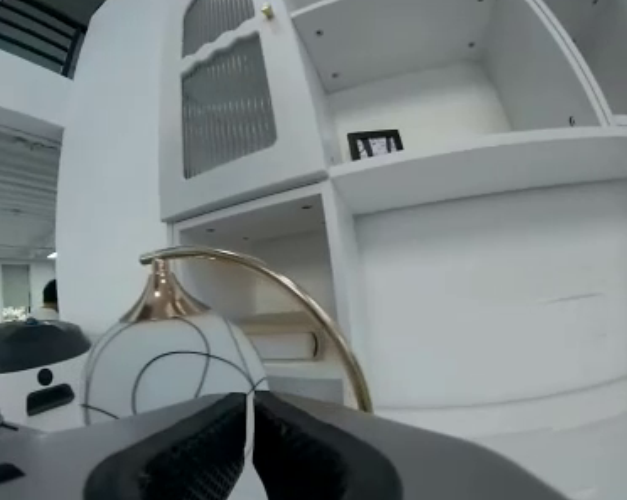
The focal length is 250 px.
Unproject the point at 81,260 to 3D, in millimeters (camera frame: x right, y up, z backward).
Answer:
(-1118, -33, -919)

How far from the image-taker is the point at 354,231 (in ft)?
1.828

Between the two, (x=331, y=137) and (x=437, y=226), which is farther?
(x=437, y=226)

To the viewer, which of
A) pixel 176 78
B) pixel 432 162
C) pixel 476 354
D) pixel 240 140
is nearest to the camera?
pixel 432 162

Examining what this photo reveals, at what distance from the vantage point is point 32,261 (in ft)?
9.635

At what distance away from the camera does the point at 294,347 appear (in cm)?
35.9

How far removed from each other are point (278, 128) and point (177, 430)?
1.191 feet

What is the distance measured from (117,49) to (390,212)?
175.0cm

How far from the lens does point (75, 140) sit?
1.055m

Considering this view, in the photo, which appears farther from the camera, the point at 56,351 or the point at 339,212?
the point at 56,351

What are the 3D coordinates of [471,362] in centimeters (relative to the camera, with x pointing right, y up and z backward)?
(32.8, -21.9, -46.9)

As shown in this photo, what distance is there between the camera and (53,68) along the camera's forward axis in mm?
1117

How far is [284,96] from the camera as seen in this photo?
345mm

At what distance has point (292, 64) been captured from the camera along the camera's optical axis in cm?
34.5

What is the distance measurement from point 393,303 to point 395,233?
145mm

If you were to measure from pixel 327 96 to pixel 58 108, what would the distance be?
1912 millimetres

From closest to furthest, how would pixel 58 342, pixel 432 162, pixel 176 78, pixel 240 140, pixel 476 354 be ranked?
pixel 432 162 < pixel 240 140 < pixel 176 78 < pixel 476 354 < pixel 58 342

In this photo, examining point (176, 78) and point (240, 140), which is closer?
point (240, 140)

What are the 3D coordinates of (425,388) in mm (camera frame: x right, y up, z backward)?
(245, -281, -488)

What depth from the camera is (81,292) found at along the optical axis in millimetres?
903

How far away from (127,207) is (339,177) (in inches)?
35.33

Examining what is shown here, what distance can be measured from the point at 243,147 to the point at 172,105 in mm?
214

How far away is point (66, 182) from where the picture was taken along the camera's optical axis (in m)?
1.041
